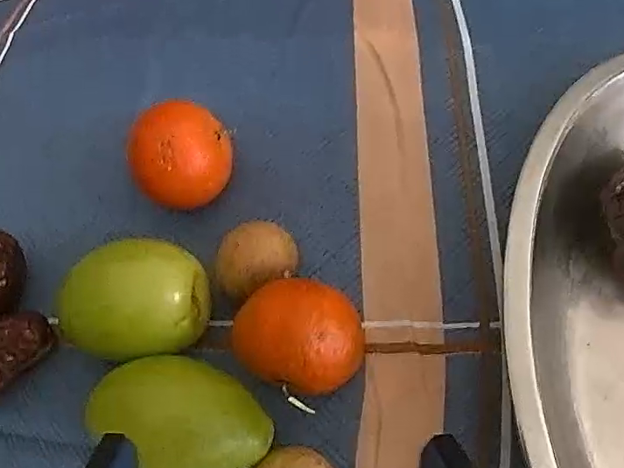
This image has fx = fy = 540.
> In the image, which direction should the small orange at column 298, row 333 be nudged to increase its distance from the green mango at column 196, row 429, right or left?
right
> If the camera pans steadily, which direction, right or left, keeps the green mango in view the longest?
left
